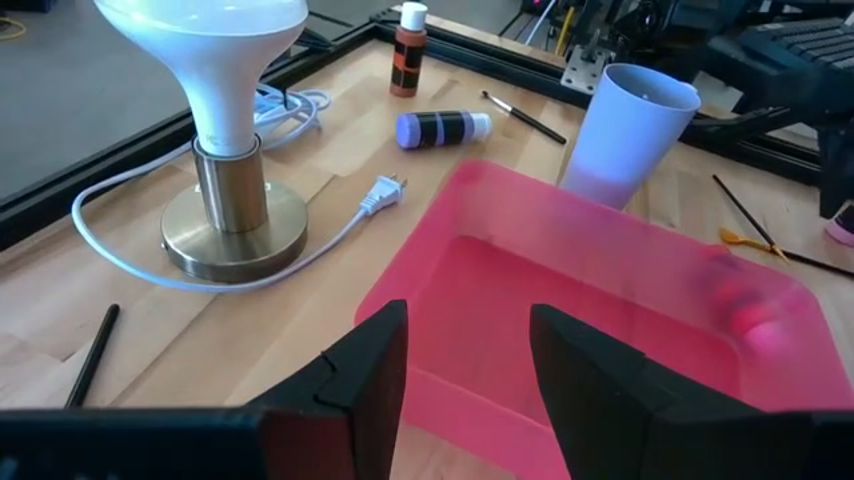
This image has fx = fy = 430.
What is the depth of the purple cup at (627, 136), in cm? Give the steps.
Real size ~ 7.1 cm
Opposite edges: (584, 119), (667, 152)
Apparent size = sqrt((667 - 584)**2 + (152 - 119)**2) = 89 px
Depth = focal length * real size / apparent size = 430 * 7.1 / 89 = 34.3 cm
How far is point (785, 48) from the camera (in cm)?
66.6
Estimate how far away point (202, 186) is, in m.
0.28
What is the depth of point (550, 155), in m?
0.48
